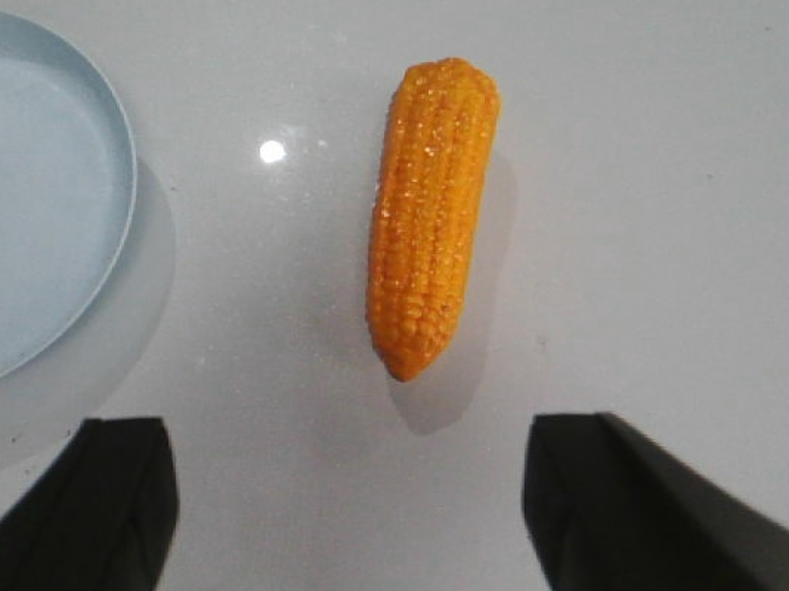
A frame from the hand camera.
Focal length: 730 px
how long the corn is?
About 13.4 cm.
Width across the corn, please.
About 3.9 cm.
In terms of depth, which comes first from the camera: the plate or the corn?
The corn.
